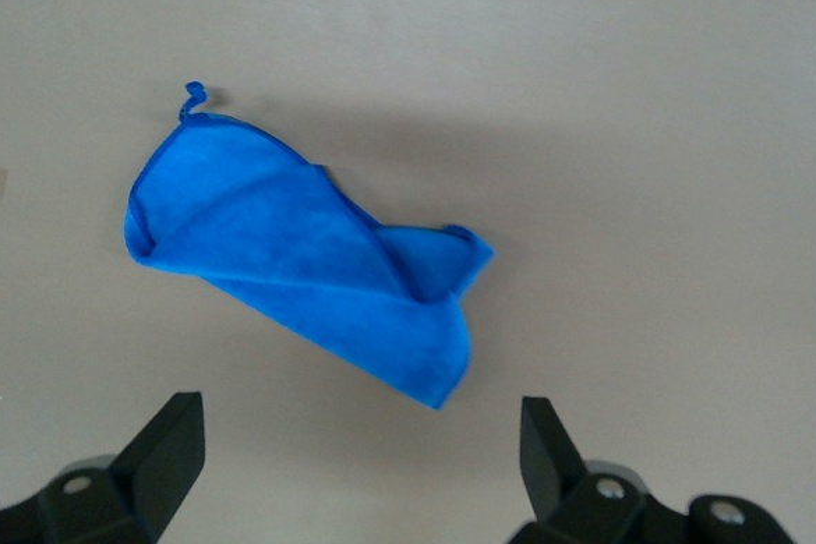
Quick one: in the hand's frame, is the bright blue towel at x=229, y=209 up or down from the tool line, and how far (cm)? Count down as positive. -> -3.3
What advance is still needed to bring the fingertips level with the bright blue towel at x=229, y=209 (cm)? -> 23.9
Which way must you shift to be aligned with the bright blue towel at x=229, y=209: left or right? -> left
